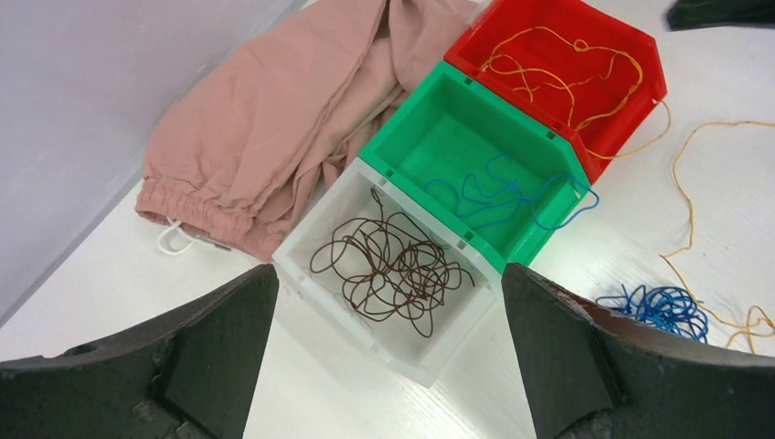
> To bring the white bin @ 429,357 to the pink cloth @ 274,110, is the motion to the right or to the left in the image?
left
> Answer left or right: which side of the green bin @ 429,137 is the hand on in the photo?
left
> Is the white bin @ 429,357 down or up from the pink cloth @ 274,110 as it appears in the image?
down
